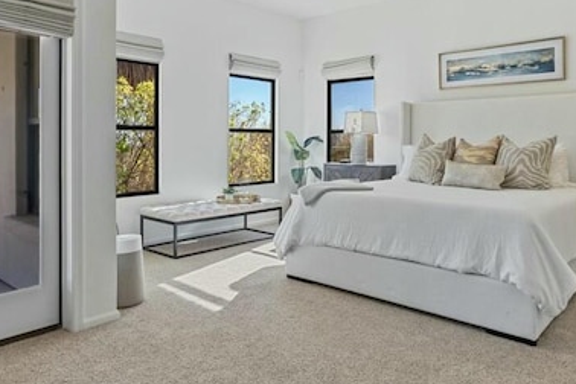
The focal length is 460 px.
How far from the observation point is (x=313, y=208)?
142 inches

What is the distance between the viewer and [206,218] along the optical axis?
4.68 meters

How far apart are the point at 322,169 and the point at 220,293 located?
3.19 m

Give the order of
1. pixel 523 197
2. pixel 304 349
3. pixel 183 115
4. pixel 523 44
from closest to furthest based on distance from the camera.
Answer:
pixel 304 349, pixel 523 197, pixel 523 44, pixel 183 115

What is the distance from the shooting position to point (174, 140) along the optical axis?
210 inches

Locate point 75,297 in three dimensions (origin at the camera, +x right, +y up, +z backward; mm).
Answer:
(-1222, -605, -2908)

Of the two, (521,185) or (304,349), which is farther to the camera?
(521,185)

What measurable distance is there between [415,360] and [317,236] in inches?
52.2

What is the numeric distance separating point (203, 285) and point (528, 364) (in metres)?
2.35

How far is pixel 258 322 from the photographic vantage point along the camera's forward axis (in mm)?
2972

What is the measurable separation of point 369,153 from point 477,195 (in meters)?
2.75

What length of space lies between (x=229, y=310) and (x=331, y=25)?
4.41 m

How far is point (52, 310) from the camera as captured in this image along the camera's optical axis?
9.67 feet

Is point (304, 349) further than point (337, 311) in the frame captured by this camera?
No

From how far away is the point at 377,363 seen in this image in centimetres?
239

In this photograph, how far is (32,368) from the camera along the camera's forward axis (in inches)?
97.9

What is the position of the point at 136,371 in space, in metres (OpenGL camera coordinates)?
(-0.72, -0.86, -2.42)

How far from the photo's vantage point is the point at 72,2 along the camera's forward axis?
2737 mm

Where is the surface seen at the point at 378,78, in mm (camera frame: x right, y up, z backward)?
(1164, 1450, -5710)

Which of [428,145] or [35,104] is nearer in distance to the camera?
[35,104]

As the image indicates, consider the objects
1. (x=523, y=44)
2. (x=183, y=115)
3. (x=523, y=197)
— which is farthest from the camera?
(x=183, y=115)

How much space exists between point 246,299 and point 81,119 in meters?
1.60

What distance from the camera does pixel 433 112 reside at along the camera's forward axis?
16.4 ft
